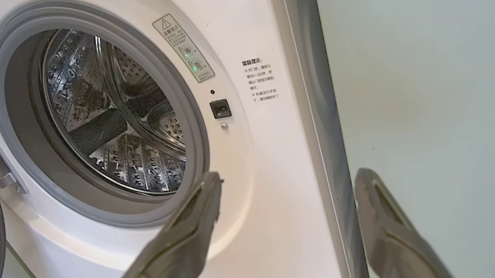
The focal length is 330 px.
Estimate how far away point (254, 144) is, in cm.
39.4
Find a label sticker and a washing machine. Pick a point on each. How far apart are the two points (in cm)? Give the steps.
Label sticker: pixel (167, 24), depth ≈ 36.3 cm
Washing machine: pixel (86, 14), depth ≈ 37.0 cm
Difference in the image plane ≈ 9.6 cm
Depth difference = 37.0 − 36.3 = 0.7 cm
Total distance = √(difference in the image plane² + depth difference²) = √(9.6² + 0.7²) = 9.6 cm
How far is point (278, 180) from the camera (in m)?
0.412
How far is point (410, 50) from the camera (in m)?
0.323
